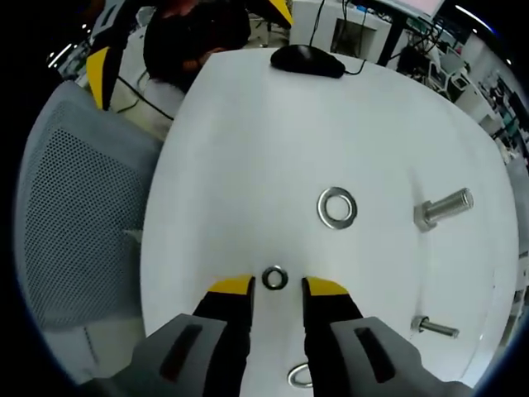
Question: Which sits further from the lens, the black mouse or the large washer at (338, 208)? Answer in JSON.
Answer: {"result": "black mouse"}

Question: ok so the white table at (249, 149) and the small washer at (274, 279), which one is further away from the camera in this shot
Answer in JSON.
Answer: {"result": "white table"}

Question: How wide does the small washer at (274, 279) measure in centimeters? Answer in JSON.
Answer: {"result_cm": 1.9}

